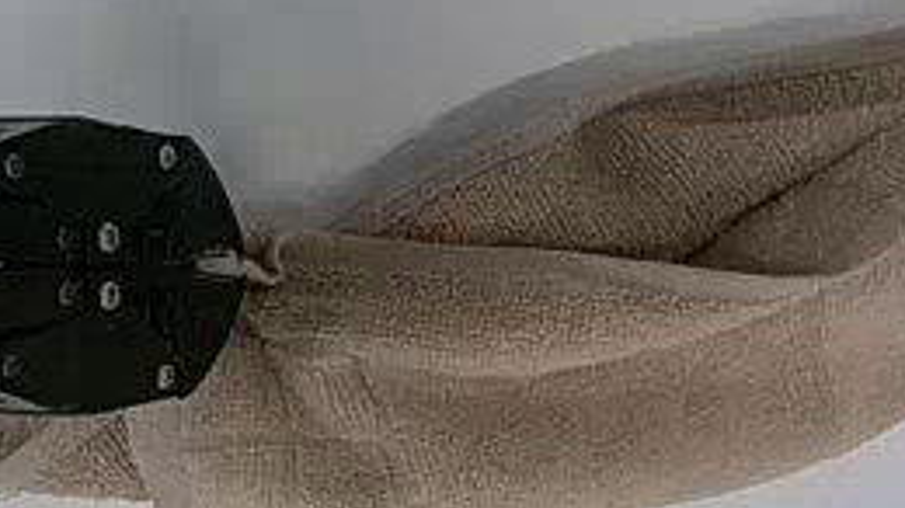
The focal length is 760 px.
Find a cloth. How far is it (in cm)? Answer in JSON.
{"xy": [711, 269], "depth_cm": 21.7}
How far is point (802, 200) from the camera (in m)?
0.227
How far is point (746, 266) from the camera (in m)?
0.229
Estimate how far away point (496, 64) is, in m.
0.217
